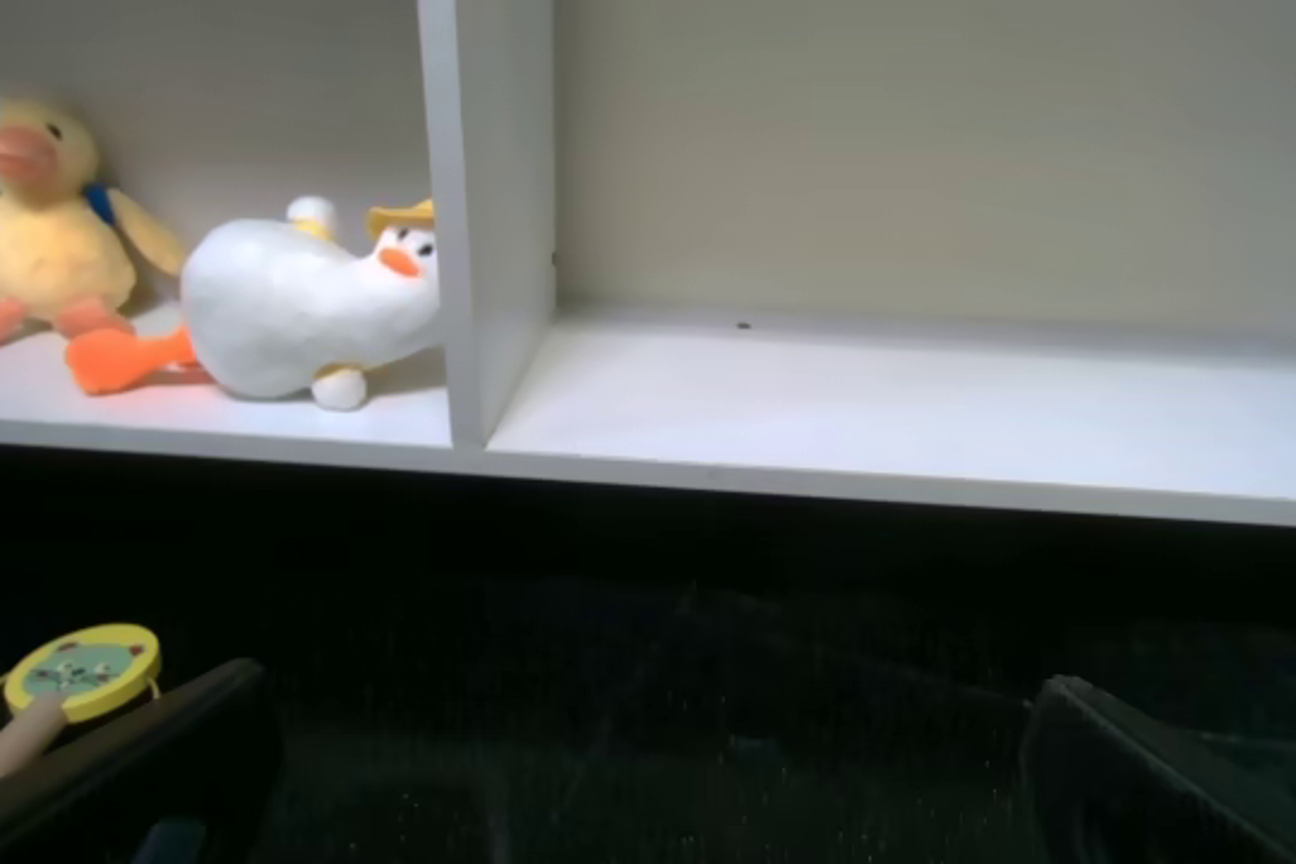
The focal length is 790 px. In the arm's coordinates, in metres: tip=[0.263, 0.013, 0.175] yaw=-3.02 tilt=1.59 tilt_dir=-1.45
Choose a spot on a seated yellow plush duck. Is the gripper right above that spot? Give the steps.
Seated yellow plush duck: pixel (46, 224)
Where the gripper would land: below the image
Error right in the image ≈ -0.301 m
Error up in the image ≈ 0.304 m
Image right, in the arm's axes = (cos(yaw), sin(yaw)) = (cos(-3.02), sin(-3.02)) = (-0.993, -0.121)
Image up, in the arm's axes = (-sin(yaw), cos(yaw)) = (0.121, -0.993)
Move = error right × image right + error up × image up = -0.301 × (-0.993, -0.121) + 0.304 × (0.121, -0.993) = (0.336, -0.265) m
New position = tip + move = (0.263, 0.013) + (0.336, -0.265) = (0.599, -0.252) m
Length of the move = √(0.336² + (-0.265)²) = 0.428 m
Lined up (within 0.02 m)? 0.428 ≥ 0.02, so no
